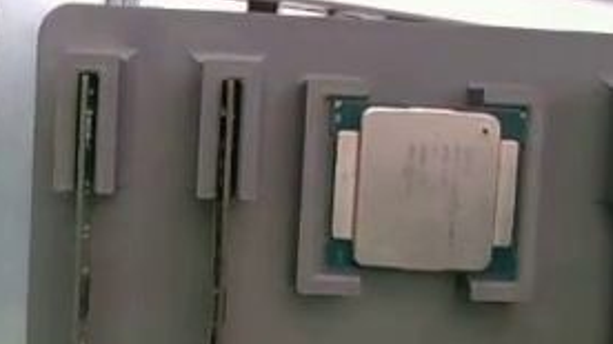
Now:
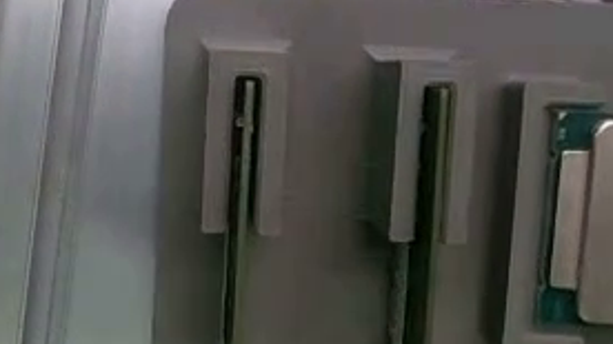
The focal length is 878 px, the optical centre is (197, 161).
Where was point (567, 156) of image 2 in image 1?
[342, 135]
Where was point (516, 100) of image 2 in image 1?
[304, 93]
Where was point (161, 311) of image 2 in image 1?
[34, 261]
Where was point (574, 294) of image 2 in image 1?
[351, 242]
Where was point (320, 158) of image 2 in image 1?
[158, 140]
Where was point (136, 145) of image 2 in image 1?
[16, 131]
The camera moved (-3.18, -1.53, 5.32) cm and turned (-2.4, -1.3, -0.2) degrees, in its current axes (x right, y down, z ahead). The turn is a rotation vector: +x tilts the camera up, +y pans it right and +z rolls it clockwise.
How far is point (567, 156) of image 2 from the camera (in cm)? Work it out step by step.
In image 1: (342, 135)
Lens distortion: small
Without the rotation = (342, 135) rotated by (2.4, 1.3, 0.2) degrees = (363, 98)
Disparity in x = 363 − 567 = -204 px
Pixels from centre = 363 − 197 = 166 px
Depth = (focal length × move right − pixels from centre × move ahead) / disparity = (878 × (-3.18) − 166 × 5.32) / (-204) = (-2792.04 − 883.12) / (-204) = -3675.16 / (-204) = 18.0 cm
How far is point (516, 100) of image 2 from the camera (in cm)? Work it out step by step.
In image 1: (304, 93)
Lens distortion: small
Without the rotation = (304, 93) rotated by (2.4, 1.3, 0.2) degrees = (325, 56)
Disparity in x = 325 − 516 = -191 px
Pixels from centre = 325 − 197 = 128 px
Depth = (focal length × move right − pixels from centre × move ahead) / disparity = (878 × (-3.18) − 128 × 5.32) / (-191) = (-2792.04 − 680.96) / (-191) = -3473 / (-191) = 18.2 cm
